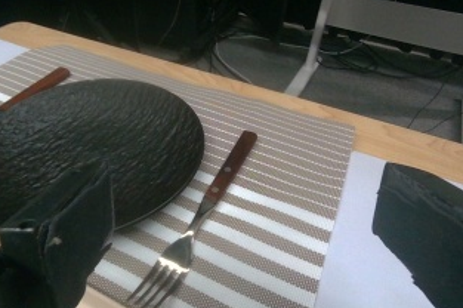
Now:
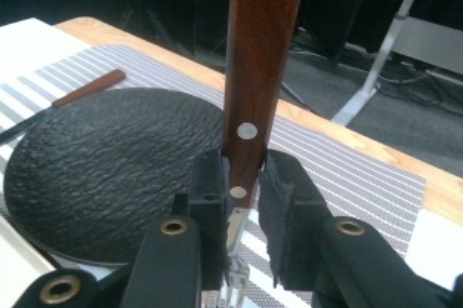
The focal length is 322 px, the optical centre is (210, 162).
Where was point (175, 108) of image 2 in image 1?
[122, 95]
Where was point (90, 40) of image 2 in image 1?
[29, 44]
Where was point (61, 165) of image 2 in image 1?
[18, 161]
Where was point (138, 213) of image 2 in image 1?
hidden
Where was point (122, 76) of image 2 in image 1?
[66, 73]
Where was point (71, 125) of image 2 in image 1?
[22, 124]
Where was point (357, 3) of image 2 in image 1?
out of view
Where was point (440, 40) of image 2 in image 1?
[366, 10]
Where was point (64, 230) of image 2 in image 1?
hidden
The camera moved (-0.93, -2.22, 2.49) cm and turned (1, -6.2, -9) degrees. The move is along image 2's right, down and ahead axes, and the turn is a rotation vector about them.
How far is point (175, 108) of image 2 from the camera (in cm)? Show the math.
Same point in image 1: (122, 95)
Lens distortion: small
With the camera's turn undone = (122, 95) rotated by (-1, 6.2, 9) degrees = (169, 92)
Disparity in y = 92 − 108 = -16 px
Pixels from centre = 92 − 162 = -70 px
Depth = (focal length × move down − pixels from centre × move ahead) / disparity = (322 × (-2.22) − (-70) × 2.49) / (-16) = (-714.84 − (-174.3)) / (-16) = -540.54 / (-16) = 33.8 cm
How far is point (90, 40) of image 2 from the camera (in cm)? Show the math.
Same point in image 1: (29, 44)
Lens distortion: small
With the camera's turn undone = (29, 44) rotated by (-1, 6.2, 9) degrees = (92, 33)
Disparity in y = 33 − 40 = -7 px, too small to triangulate
Estimated depth ≈ 50.3 cm
